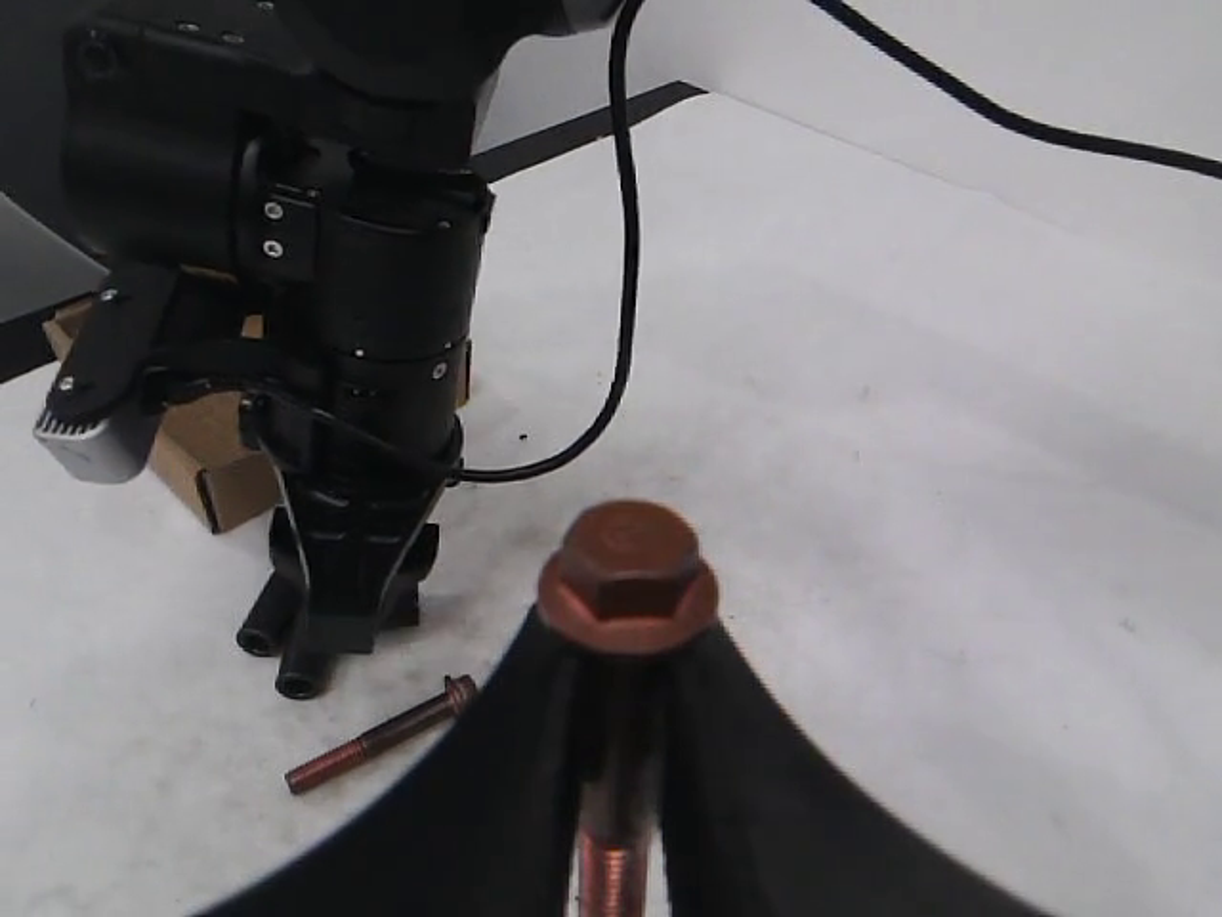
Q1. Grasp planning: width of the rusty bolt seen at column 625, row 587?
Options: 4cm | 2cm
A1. 2cm

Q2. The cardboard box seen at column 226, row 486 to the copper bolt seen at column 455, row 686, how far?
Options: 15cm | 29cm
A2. 15cm

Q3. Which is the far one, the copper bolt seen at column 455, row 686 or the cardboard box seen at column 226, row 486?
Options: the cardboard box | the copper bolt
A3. the cardboard box

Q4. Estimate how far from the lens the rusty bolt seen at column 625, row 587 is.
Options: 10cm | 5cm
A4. 10cm

